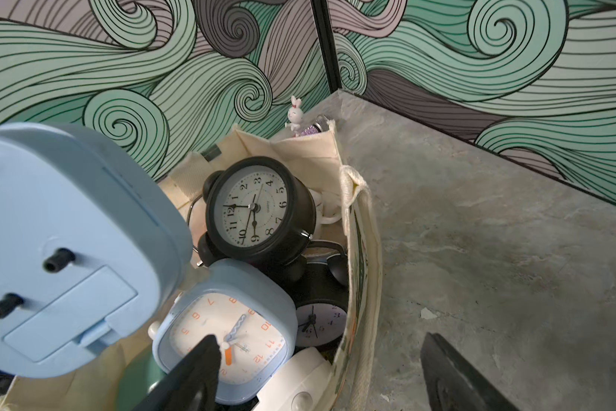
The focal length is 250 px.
To avoid the small blue square clock @ <231, 333>, the gripper should sidestep right.
best vertical move in the frame to get closer to the white clock @ <292, 387>: down
On the horizontal axis of the image, the gripper is positioned relative to the white clock @ <292, 387> on the right.
